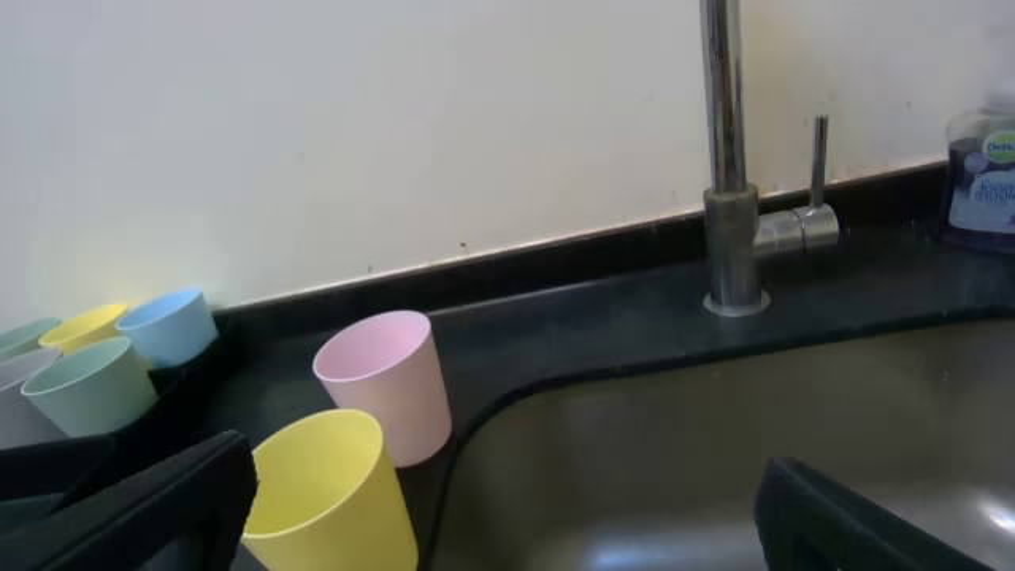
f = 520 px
Question: To make the yellow cup at pixel (89, 327) as far from the camera as the pink cup at pixel (375, 375), which way would the yellow cup at pixel (89, 327) need to move, toward the camera or away from the camera?
Answer: toward the camera

Question: Reading the picture downward from its upper edge, which comes last, the faucet or the pink cup at pixel (375, 375)?
Answer: the pink cup

Question: Asked to hand over the right-hand one of the two as seen in the picture, which would you give, the soap bottle at pixel (977, 205) or the pink cup at pixel (375, 375)?
Answer: the soap bottle

Question: Sliding a ruler held flat across the picture from its bottom edge upward, which of the yellow cup at pixel (89, 327) or the soap bottle at pixel (977, 205) does the ruler reach first?
Answer: the yellow cup

Question: If the image is covered over from the bottom upward, is the pink cup at pixel (375, 375) hidden before the faucet?
Answer: yes

Question: If a hand at the photo's centre retreats from the soap bottle at pixel (977, 205), does it go right or left?
Answer: left

